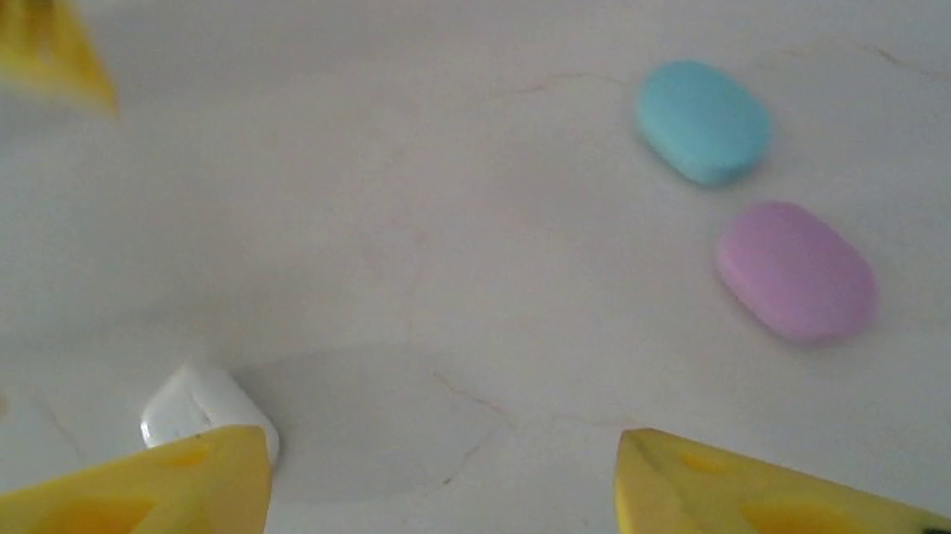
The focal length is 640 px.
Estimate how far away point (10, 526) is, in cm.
6.3
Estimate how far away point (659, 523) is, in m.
0.077
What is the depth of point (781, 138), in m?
0.290
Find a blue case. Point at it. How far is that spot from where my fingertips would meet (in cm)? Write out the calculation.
Where the fingertips would meet: at (442, 458), depth: about 9.4 cm
Blue case: at (704, 122), depth: about 27.2 cm
Ahead = object depth - fingertip depth = 27.2 - 9.4 = 17.8 cm
Right of the fingertips: about 11.5 cm
Down from the fingertips: about -7.8 cm
Straight-line distance = sqrt(ahead^2 + right^2 + down^2) = sqrt(17.8^2 + 11.5^2 + (-7.8)^2) = 22.6 cm
